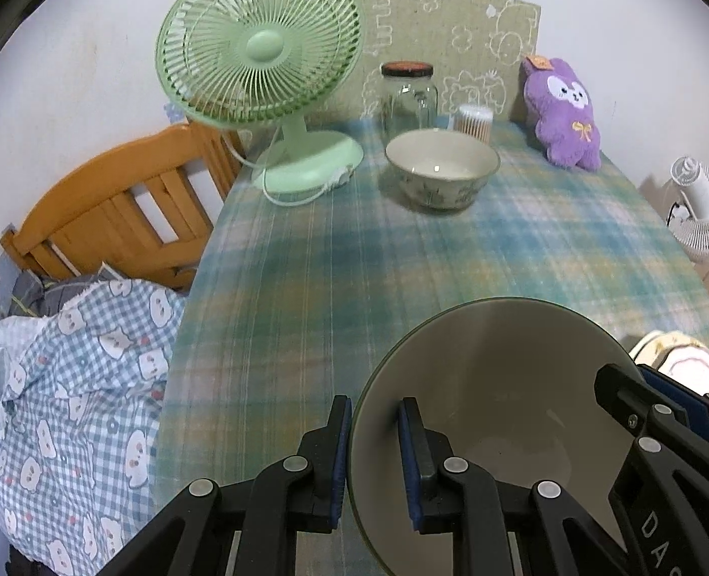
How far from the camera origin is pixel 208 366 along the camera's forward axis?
0.830 feet

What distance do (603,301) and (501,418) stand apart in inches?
8.70

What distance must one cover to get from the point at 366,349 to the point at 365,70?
0.462m

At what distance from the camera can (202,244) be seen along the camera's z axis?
0.683 metres

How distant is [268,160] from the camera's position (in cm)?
42.9

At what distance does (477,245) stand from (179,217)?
62.1 cm

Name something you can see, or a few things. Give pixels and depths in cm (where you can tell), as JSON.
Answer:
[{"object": "purple plush toy", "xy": [566, 109], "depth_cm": 34.9}, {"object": "glass jar", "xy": [410, 96]}, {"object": "green fan", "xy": [264, 68], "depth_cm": 23.3}, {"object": "large grey-beige bowl", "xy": [501, 406], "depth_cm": 12.9}, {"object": "cotton swab tub", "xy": [475, 121], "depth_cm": 38.0}]

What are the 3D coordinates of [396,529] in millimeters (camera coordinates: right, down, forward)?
(14, 83, 83)

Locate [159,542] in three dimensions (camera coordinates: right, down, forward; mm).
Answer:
(-46, 54, 41)

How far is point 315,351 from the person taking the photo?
0.819ft

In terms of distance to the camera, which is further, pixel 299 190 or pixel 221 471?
pixel 299 190

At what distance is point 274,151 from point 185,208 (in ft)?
0.965

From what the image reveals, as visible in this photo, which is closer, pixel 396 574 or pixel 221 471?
pixel 396 574

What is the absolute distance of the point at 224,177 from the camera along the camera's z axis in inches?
21.24

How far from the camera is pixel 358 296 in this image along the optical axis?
0.280 meters

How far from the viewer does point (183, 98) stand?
0.242m

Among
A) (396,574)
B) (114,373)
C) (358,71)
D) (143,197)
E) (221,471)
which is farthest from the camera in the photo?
(143,197)

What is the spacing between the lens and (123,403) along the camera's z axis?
43.0cm
